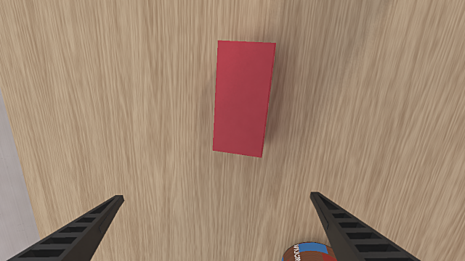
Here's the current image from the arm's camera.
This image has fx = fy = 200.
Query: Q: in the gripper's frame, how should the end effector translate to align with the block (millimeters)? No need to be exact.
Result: right: 18; up: 39
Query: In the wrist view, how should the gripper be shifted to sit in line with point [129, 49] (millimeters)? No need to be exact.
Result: left: 105; up: 74
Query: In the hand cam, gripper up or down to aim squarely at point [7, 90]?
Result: up
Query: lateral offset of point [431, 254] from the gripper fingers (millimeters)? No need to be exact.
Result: right: 221
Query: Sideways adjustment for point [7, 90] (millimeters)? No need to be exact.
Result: left: 300
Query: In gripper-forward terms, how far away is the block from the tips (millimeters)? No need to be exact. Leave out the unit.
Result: 78
